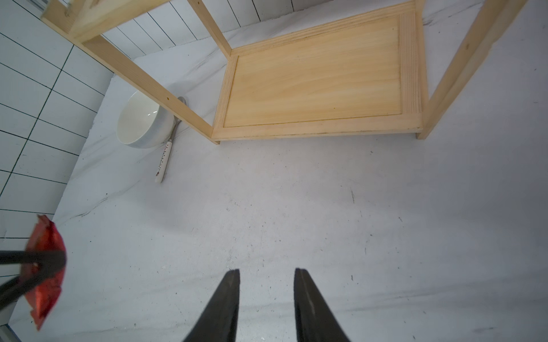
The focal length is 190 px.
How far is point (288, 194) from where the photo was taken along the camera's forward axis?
273 mm

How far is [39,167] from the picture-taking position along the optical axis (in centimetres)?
51.0

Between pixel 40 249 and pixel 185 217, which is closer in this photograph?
pixel 40 249

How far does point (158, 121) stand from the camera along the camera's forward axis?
35.1 cm

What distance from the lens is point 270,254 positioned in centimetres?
25.6

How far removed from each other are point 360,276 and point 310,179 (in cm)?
12.1

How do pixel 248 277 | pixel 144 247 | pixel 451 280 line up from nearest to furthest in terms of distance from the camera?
pixel 451 280 → pixel 248 277 → pixel 144 247

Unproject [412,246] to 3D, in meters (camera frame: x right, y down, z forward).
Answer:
(0.155, 0.074, 0.203)

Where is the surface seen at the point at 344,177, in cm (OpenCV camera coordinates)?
(10.3, 0.7, 25.1)

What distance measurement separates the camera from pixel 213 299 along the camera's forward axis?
7.4cm

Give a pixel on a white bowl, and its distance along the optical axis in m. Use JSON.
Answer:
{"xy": [142, 121], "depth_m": 0.409}

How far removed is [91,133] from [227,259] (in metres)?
0.58

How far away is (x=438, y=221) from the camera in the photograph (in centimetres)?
20.1

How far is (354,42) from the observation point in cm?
28.2

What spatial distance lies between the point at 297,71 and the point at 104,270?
0.49 m

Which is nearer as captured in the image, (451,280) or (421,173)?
(451,280)

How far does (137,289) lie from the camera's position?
321mm

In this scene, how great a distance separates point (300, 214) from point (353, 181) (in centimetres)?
7.9

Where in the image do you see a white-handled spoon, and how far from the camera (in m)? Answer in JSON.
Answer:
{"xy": [164, 160], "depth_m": 0.387}
